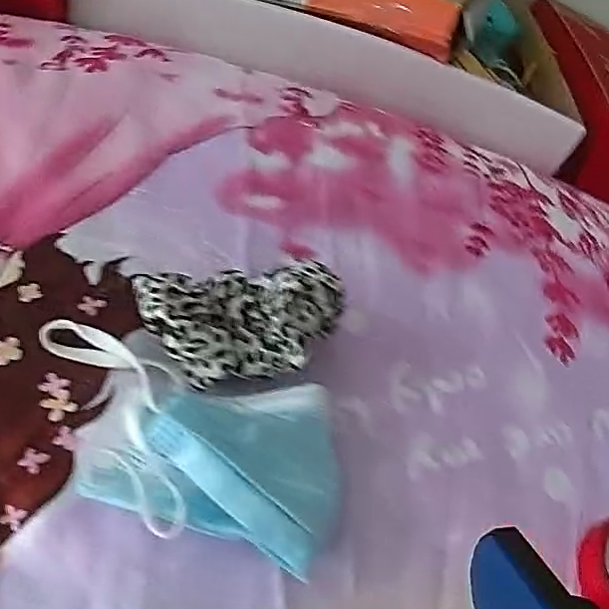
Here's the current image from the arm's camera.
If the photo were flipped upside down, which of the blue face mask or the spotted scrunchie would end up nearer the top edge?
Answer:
the blue face mask
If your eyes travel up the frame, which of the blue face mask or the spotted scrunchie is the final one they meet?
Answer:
the spotted scrunchie
